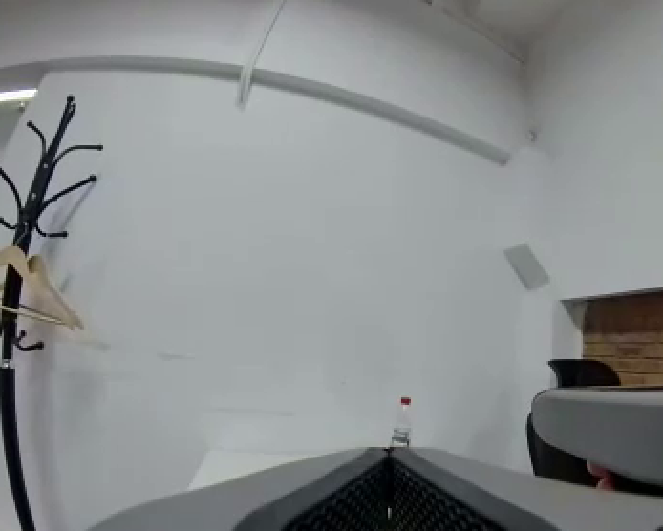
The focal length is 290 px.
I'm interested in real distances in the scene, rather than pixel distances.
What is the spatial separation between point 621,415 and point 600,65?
1828 millimetres

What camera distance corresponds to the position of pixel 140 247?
0.980 m

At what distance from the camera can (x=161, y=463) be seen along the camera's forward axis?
2.687 ft

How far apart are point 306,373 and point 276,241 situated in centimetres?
48.0

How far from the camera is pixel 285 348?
3.214ft

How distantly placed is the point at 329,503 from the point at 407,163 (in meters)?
1.321

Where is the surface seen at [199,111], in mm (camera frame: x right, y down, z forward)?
(-555, -632, 1122)

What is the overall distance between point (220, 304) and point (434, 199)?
96.0 centimetres

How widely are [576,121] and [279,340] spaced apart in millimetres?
1710

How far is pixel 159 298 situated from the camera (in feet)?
3.128

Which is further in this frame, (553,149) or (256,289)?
(553,149)

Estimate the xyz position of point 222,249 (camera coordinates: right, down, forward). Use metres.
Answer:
(-0.385, -0.060, 1.023)

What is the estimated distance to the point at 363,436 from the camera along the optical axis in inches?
36.93

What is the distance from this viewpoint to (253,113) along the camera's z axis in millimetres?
1156

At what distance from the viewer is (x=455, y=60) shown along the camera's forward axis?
1372mm

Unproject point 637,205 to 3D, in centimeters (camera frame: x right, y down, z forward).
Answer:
(113.8, -27.3, 72.7)

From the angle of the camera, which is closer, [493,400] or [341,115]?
[493,400]

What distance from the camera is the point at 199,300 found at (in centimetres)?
97.4

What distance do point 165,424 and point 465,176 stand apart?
5.255 feet

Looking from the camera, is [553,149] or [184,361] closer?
[184,361]

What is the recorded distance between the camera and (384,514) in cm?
8.4
